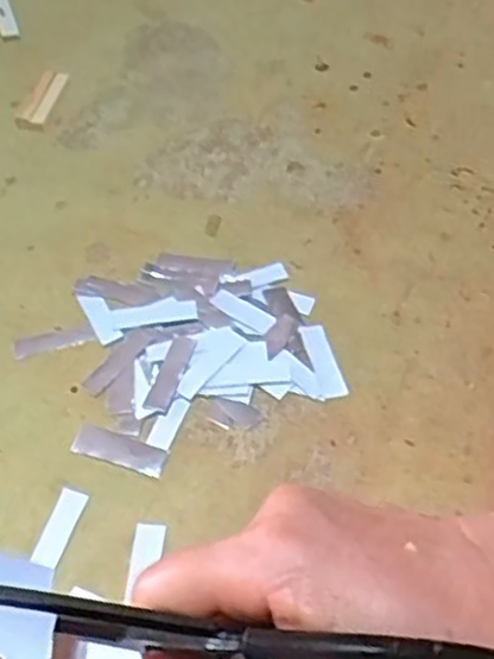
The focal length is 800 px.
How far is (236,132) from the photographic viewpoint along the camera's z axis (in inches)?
21.62

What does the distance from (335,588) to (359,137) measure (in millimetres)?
383

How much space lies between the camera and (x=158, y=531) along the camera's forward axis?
0.362 metres

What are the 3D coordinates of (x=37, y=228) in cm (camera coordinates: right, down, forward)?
(-12.9, -6.3, 49.3)

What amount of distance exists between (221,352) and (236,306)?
33 millimetres

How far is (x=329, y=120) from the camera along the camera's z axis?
556mm

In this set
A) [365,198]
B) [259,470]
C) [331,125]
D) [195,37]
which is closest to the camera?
[259,470]

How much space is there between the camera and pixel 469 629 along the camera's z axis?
225mm

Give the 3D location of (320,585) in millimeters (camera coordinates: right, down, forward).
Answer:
(20, 70, 223)

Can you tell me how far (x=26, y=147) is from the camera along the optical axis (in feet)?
1.785

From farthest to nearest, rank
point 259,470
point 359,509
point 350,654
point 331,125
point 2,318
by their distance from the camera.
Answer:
point 331,125 → point 2,318 → point 259,470 → point 359,509 → point 350,654

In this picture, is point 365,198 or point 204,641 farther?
point 365,198

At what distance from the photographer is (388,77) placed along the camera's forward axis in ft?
1.921

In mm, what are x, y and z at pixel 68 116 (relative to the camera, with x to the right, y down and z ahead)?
(-127, -152, 567)

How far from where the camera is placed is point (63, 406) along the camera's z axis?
1.340 ft

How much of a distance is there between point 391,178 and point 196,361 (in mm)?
188

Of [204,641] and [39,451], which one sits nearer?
[204,641]

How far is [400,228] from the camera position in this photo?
1.580 ft

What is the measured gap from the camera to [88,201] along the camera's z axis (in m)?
0.509

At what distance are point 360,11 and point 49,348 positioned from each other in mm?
400

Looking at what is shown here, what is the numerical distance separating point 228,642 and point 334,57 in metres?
0.486

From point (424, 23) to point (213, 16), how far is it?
171mm

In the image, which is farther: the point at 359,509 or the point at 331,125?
the point at 331,125
